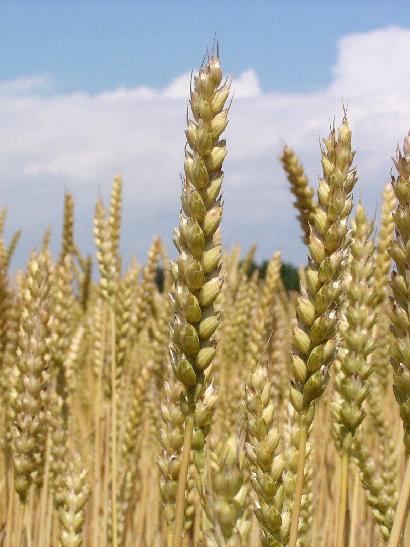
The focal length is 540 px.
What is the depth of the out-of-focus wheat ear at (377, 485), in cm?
158.8
